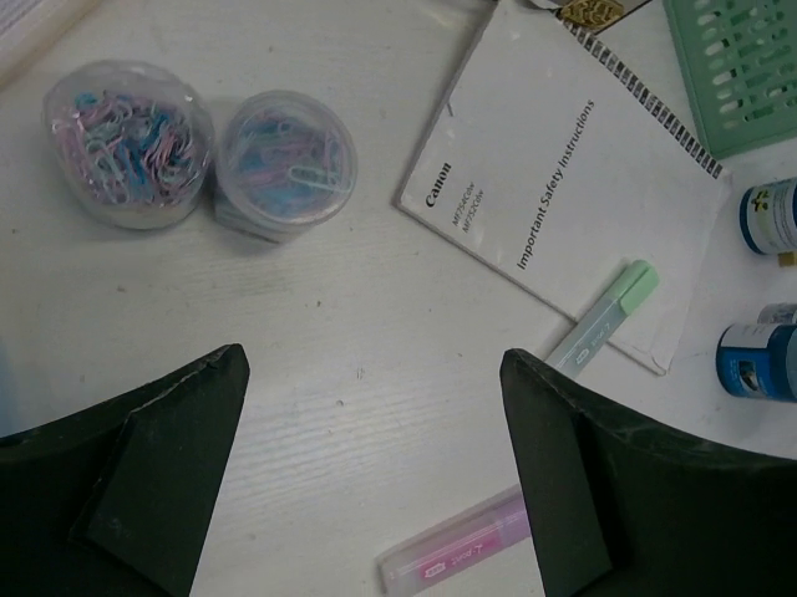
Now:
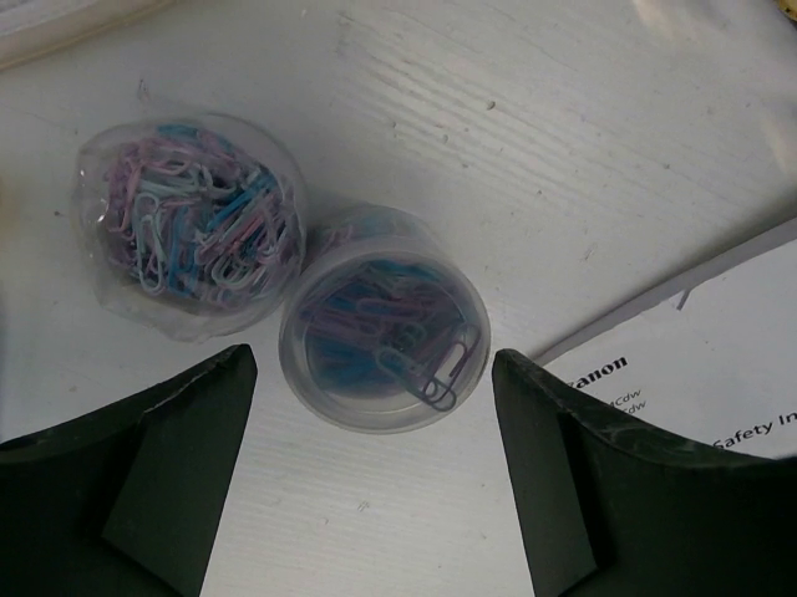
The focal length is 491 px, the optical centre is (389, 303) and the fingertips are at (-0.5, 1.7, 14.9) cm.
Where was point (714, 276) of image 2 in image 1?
[454, 87]
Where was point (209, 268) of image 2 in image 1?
[154, 173]
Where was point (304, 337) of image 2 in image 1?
[240, 188]
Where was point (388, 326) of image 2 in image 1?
[288, 165]
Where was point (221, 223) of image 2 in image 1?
[149, 144]
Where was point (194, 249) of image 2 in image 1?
[140, 163]
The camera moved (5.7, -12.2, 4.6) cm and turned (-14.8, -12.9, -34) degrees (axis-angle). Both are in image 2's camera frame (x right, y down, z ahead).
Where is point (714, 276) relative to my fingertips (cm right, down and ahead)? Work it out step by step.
Same point in image 1: (454, 87)
Lens distortion: small
Corrected for the turn = (454, 87) rotated by (14.8, 12.9, 34) degrees = (771, 25)
Parallax in y = 25 - 276 = -251 px
Pixels from centre = 25 - 303 = -278 px
Depth = (focal length · move down - pixels from centre · move ahead) / parallax = (491 · (-12.2) - (-278) · 4.6) / (-251) = (-5990.2 - (-1278.8)) / (-251) = -4711.4 / (-251) = 18.8 cm
Right of the camera ≈ 12.6 cm
Down from the camera ≈ -1.0 cm
From the fingertips = (right, down, depth) - fingertips = (12.6, -1.0, 18.8) - (-0.5, 1.7, 14.9) = (13.1, -2.7, 3.9) cm
Between the fingers? no
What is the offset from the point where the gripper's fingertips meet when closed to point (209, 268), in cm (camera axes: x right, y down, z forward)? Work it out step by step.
Same point in image 1: (154, 173)
Lens distortion: small
Corrected for the turn = (154, 173) rotated by (14.8, 12.9, 34) degrees = (407, -47)
Parallax in y = -47 - 268 = -315 px
Pixels from centre = -47 - 303 = -350 px
Depth = (focal length · move down - pixels from centre · move ahead) / parallax = (491 · (-12.2) - (-350) · 4.6) / (-315) = (-5990.2 - (-1610)) / (-315) = -4380.2 / (-315) = 13.9 cm
Right of the camera = (x - centre x) · depth / focal length = (209 - 389) · 13.9 / 491 = -5.1 cm
Down from the camera = (y - centre y) · depth / focal length = (268 - 303) · 13.9 / 491 = -1.0 cm
From the fingertips = (right, down, depth) - fingertips = (-5.1, -1.0, 13.9) - (-0.5, 1.7, 14.9) = (-4.6, -2.7, -1.0) cm
Between the fingers? no
